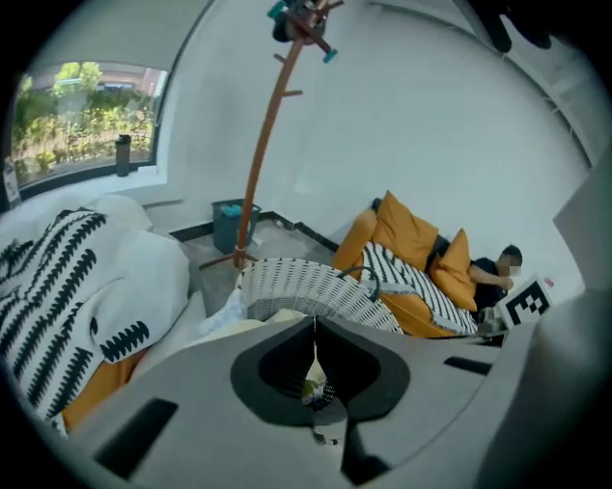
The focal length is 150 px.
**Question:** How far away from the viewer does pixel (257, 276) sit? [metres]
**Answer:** 0.354

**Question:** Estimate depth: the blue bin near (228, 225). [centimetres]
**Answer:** 73.3

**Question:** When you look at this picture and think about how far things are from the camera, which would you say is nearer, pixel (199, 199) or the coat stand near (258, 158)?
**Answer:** coat stand near (258, 158)

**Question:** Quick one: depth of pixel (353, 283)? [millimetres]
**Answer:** 407

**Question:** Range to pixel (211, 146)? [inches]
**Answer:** 23.6

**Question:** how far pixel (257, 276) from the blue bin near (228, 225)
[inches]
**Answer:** 20.2

